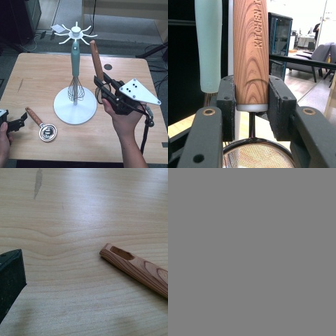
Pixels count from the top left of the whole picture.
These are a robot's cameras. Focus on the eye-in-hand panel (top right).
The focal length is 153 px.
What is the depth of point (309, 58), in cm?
292.2
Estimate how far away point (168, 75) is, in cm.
121.7
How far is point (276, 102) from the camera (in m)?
0.080
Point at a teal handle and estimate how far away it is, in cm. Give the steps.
Location: (208, 45)
Edge pixels: (198, 46), (220, 46)
Span in pixels = 220 − 198 = 22 px
Real span ≈ 2.2 cm
Depth = focal length × real span / span in pixels = 153 × 2.2 / 22 = 15.3 cm
